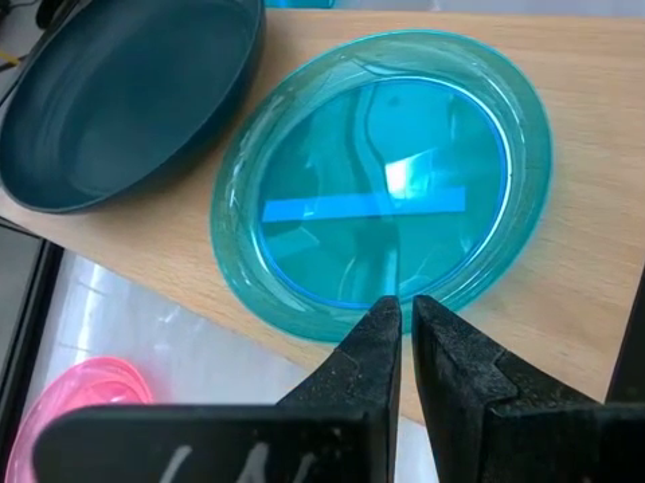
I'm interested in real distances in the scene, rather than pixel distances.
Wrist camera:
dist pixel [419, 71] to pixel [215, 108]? It's about 10.2 cm.
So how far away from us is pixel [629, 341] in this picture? 10.8 cm, roughly.
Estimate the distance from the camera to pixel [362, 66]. The camera is 22.3 cm from pixel [362, 66].
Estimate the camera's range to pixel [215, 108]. Roughly 22.2 cm from the viewpoint.
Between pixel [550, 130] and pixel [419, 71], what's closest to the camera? It looks like pixel [550, 130] is nearer.
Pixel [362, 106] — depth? The camera is 21.6 cm from pixel [362, 106].
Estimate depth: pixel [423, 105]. Roughly 20.2 cm from the viewpoint.
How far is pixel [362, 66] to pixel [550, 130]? Around 10.1 cm, point to point.
